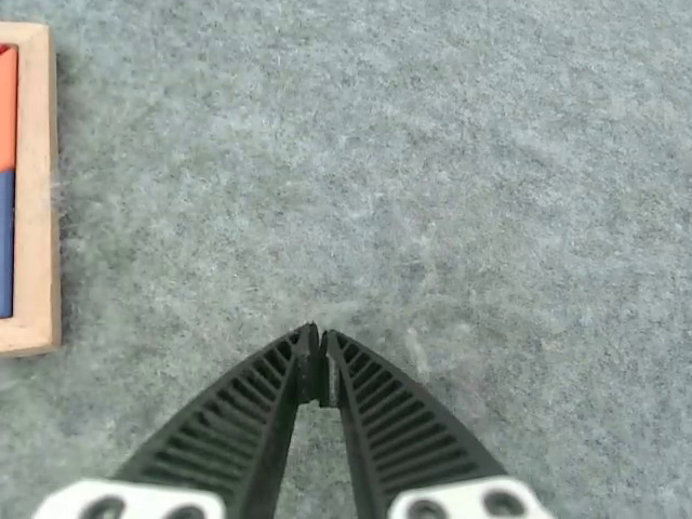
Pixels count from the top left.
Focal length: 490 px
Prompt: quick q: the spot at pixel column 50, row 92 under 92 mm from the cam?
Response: Nope

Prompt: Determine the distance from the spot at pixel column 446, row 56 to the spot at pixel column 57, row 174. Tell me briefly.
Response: My estimate is 176 mm.

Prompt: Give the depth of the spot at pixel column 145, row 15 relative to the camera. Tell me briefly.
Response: 208 mm or so.

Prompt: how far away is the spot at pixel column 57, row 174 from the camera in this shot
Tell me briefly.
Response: Its depth is about 173 mm.

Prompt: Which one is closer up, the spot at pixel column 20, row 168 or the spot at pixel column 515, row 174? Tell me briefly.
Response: I'd say the spot at pixel column 20, row 168.

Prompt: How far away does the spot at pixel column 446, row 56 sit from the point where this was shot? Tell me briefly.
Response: 237 mm, roughly.

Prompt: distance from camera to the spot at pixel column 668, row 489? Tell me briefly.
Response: 178 mm, roughly.

